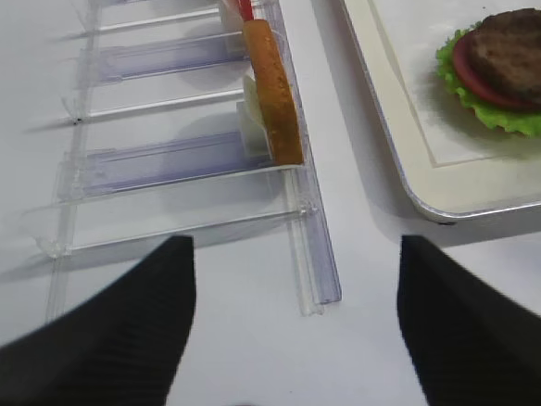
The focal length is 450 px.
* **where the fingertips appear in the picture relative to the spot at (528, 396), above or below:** above
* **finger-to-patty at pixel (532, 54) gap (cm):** 31.2
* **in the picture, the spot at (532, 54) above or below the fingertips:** above
